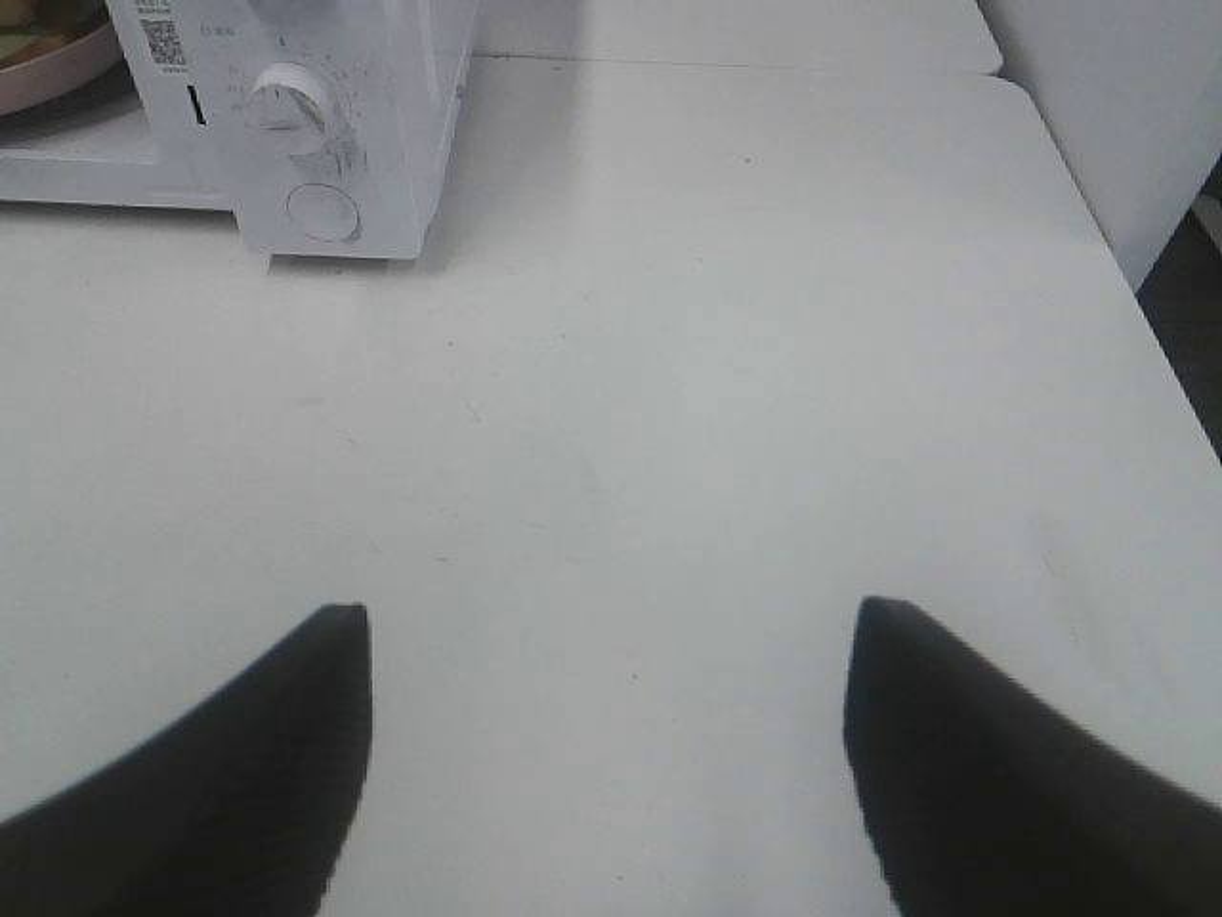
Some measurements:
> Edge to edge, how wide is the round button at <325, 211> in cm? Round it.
4
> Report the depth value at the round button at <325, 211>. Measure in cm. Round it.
49
